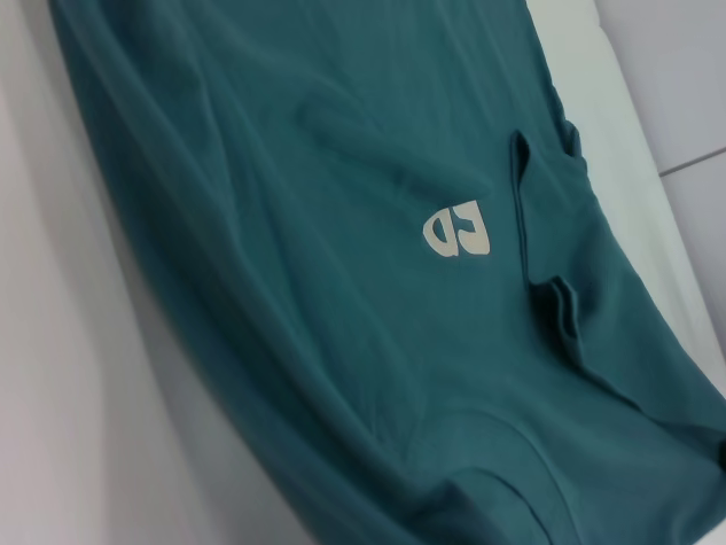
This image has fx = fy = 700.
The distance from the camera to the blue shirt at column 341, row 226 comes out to 28 centimetres.
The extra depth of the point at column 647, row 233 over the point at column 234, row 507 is 49 centimetres.
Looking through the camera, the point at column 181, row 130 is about 21 centimetres away.
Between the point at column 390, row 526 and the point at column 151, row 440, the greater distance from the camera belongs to the point at column 390, row 526.
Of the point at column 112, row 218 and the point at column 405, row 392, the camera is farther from the point at column 405, row 392.
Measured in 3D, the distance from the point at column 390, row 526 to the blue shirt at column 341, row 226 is 11 centimetres.
